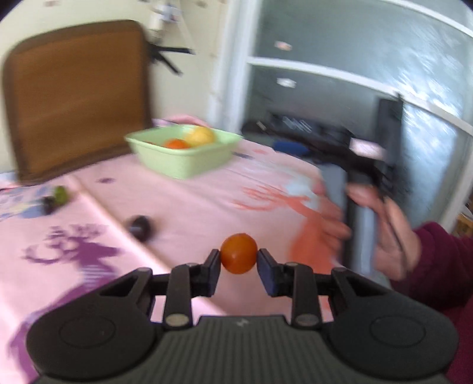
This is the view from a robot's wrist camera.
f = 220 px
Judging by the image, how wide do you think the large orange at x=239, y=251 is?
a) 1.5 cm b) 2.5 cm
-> b)
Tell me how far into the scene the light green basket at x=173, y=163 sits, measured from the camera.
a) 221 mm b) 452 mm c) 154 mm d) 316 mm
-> d)
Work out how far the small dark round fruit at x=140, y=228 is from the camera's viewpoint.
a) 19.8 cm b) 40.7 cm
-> a)
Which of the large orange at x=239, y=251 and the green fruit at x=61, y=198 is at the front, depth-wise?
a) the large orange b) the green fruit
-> a)
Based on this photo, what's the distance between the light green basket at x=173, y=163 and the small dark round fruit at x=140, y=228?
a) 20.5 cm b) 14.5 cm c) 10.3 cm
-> b)
